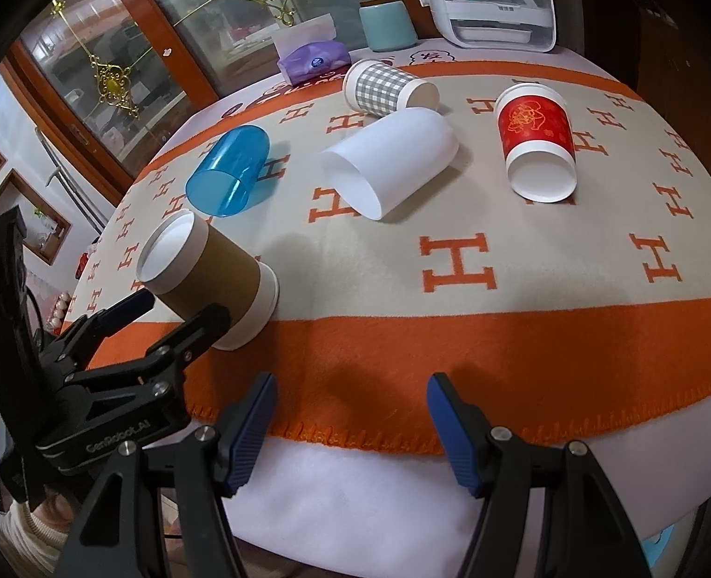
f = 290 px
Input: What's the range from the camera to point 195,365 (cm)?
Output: Approximately 19.4 cm.
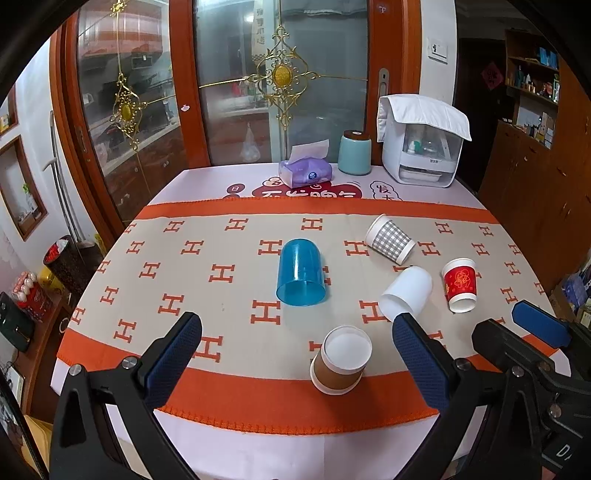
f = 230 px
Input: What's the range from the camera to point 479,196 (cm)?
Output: Approximately 171.5 cm.
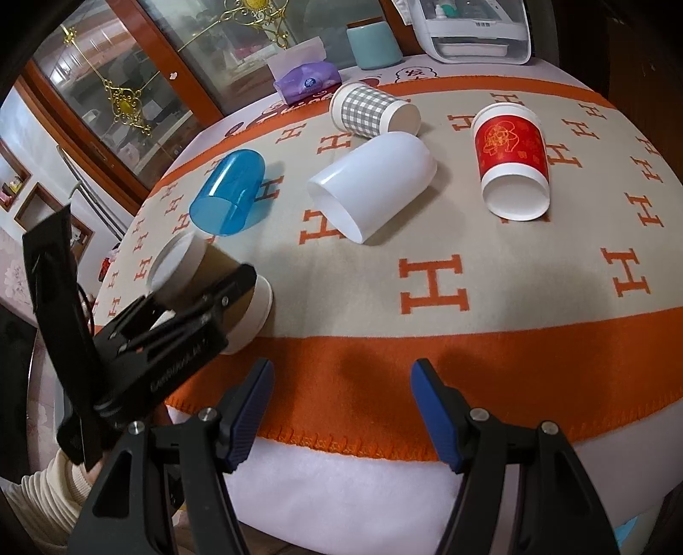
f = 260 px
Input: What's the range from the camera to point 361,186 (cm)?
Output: Approximately 16.5 cm.
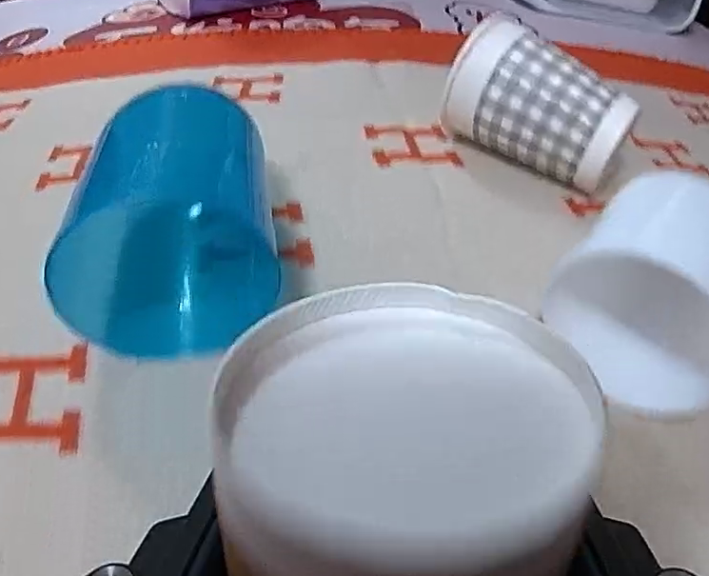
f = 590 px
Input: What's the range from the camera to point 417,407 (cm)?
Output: Approximately 7.8 cm.
